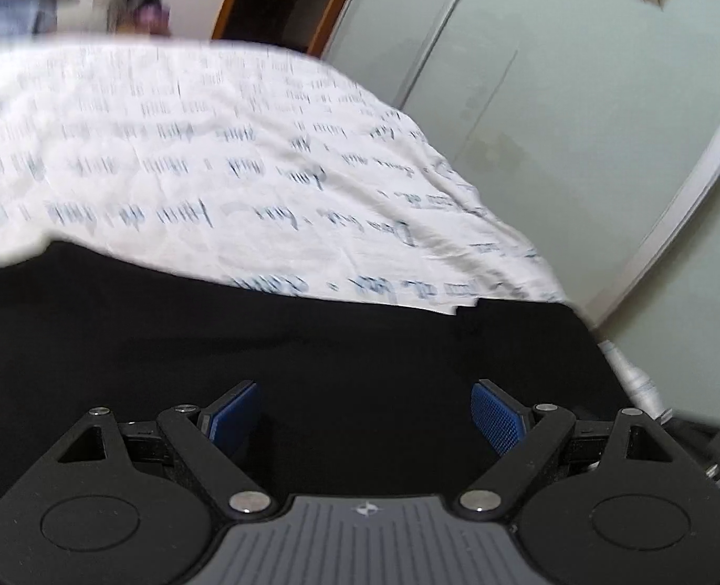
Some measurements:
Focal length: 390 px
Which of pixel (175,172) or pixel (573,39) is the shorter distance from the camera?
Answer:
pixel (175,172)
From this vantage point, how far off is the bed at pixel (170,163) (m)? Digits only.
Answer:
0.276
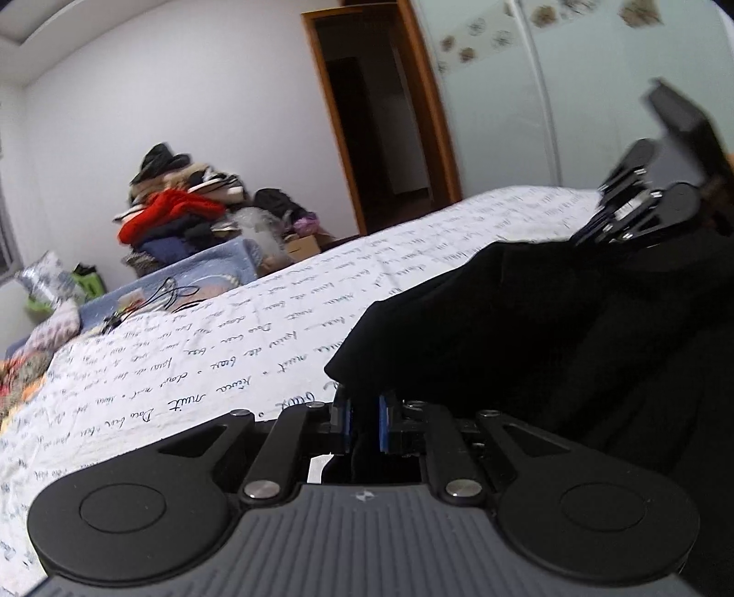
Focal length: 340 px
Which of the red garment at pixel (170,211) or the frosted wardrobe door at pixel (574,92) is the shorter distance from the camera?
Answer:
frosted wardrobe door
From this vantage point, how far off is pixel (298,335) (m)? Digits only.
Answer:
0.401
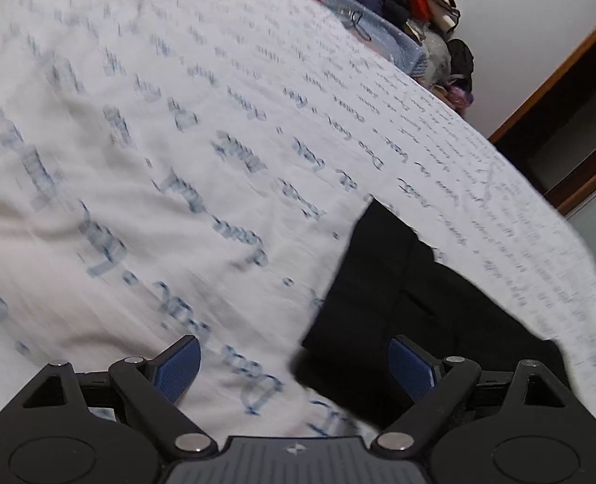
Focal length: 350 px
Which of the black pants at pixel (413,292) or pixel (566,139) is the shorter distance from the camera?
Answer:
black pants at pixel (413,292)
From this vantage point, how far off is pixel (484,151) (m)? Digits only.
Answer:
0.655
